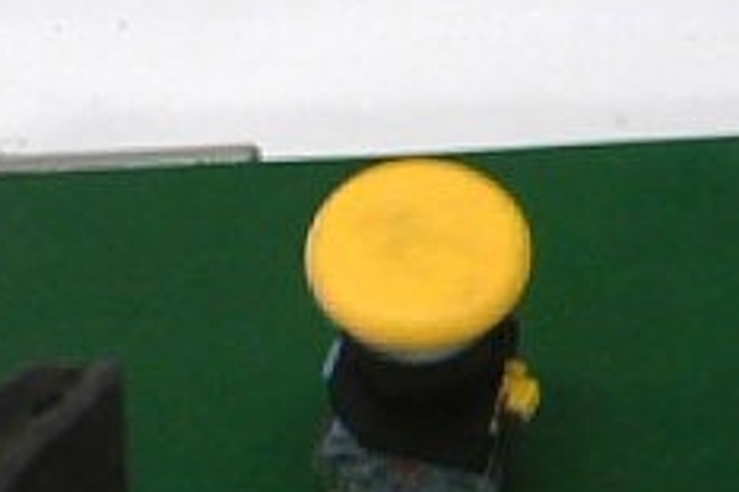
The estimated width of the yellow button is 0.038 metres.
